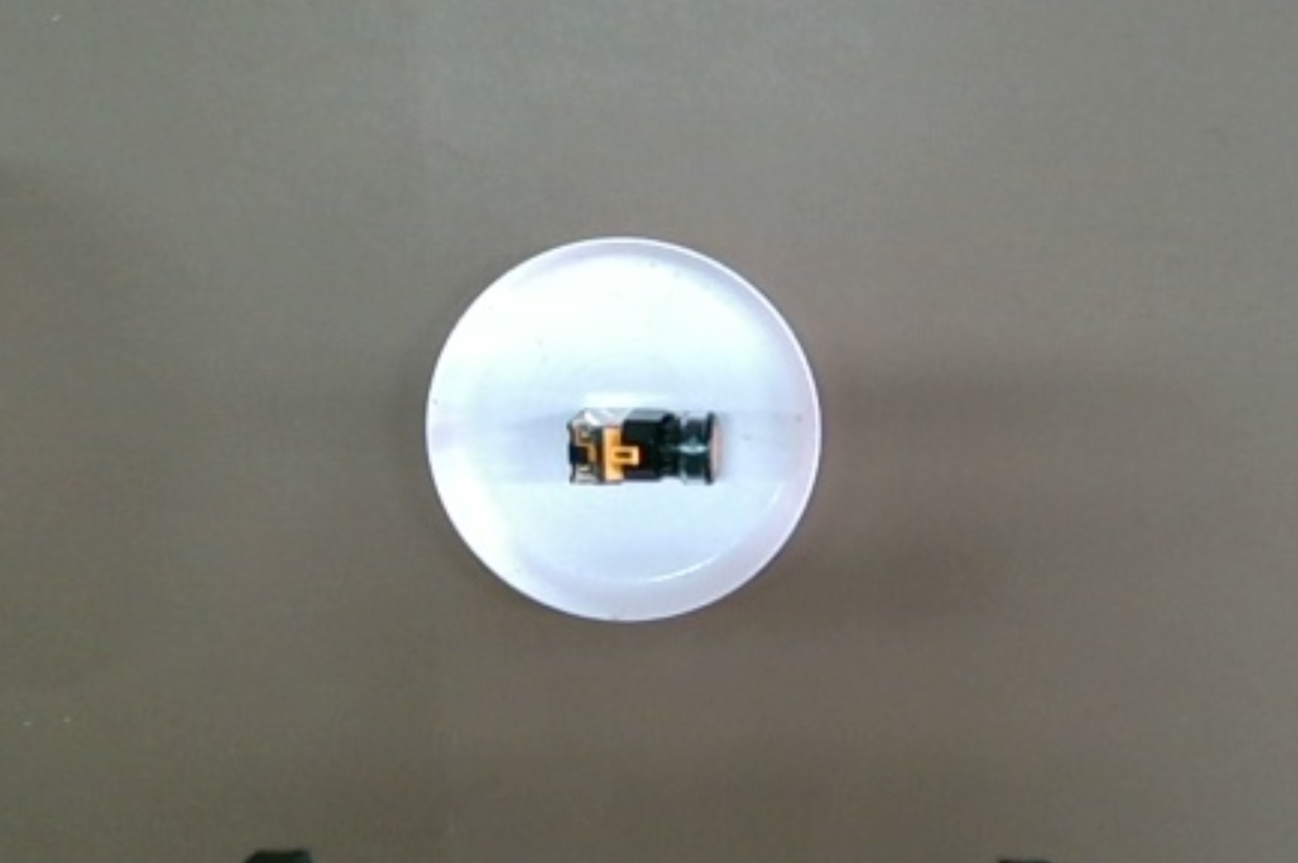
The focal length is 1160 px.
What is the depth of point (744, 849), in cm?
62.0
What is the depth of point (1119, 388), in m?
0.569
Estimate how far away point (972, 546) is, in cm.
58.6
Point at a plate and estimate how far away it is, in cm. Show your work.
Position in the image: (610, 319)
Endpoints: (427, 428), (819, 428)
Apparent span = 819 - 427 = 392 px
Actual span: about 18.6 cm
Distance from the camera = focal length * actual span / apparent span = 1160 * 18.6 / 392 = 55.0 cm
